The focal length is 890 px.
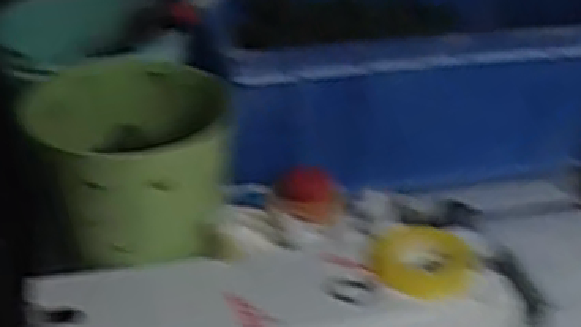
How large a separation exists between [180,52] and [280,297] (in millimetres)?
195

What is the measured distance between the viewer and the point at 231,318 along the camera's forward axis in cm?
47.7

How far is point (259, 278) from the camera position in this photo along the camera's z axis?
0.500 metres

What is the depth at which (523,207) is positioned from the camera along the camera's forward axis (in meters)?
0.673

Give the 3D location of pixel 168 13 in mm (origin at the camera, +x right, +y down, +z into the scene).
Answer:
(-85, -104, 629)

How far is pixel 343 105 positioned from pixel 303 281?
0.519ft

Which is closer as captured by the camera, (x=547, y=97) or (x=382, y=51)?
(x=382, y=51)

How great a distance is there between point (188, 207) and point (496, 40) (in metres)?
0.251

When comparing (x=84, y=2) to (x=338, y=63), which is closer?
(x=338, y=63)

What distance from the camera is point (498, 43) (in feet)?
2.009

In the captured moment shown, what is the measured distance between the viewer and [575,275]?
0.560 metres

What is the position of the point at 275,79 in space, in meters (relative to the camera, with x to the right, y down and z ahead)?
(-0.009, -0.053, 0.572)

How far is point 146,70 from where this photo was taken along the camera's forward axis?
55.7 cm

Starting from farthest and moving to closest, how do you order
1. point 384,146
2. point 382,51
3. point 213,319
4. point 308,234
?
point 384,146 → point 382,51 → point 308,234 → point 213,319

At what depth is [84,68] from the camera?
1.833 ft

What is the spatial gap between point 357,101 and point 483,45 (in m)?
0.096

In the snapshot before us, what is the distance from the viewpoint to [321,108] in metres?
0.606

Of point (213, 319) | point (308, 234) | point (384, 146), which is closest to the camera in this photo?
point (213, 319)

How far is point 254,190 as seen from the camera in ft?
1.954

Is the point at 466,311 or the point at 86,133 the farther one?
the point at 86,133

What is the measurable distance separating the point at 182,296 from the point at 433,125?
9.75 inches

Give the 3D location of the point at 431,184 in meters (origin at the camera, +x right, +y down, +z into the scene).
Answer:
(0.110, 0.016, 0.687)

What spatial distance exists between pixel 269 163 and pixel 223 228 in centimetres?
12.7
